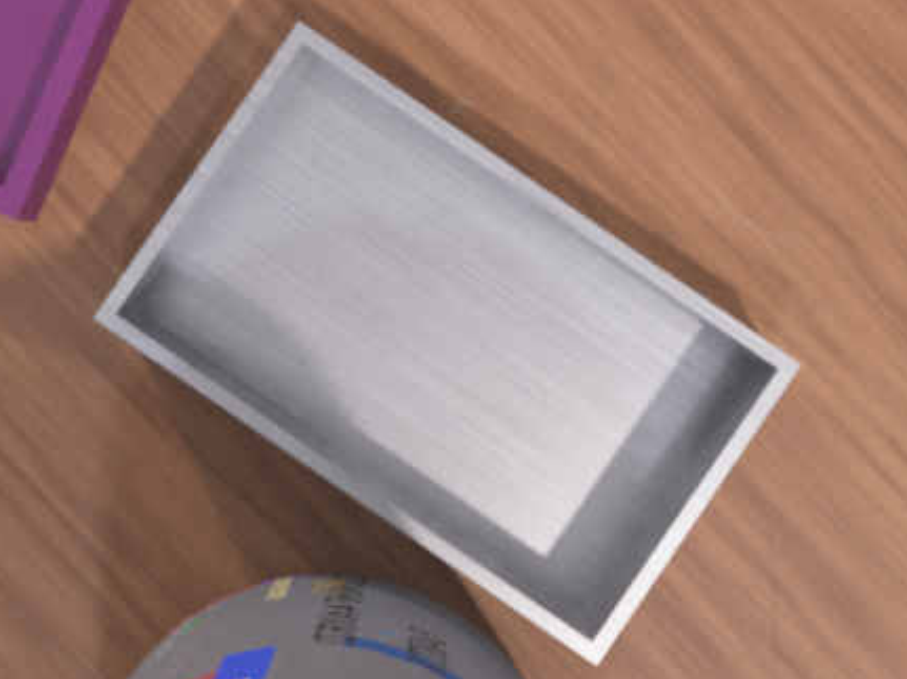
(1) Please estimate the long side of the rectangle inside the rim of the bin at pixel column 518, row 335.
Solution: Around 3.3 inches
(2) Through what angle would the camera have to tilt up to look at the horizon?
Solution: Around 87 degrees
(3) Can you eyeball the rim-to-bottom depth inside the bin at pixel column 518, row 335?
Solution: Around 0.8 inches
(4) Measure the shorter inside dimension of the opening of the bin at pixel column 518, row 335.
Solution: Around 1.9 inches
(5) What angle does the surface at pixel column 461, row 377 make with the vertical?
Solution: Around 90 degrees
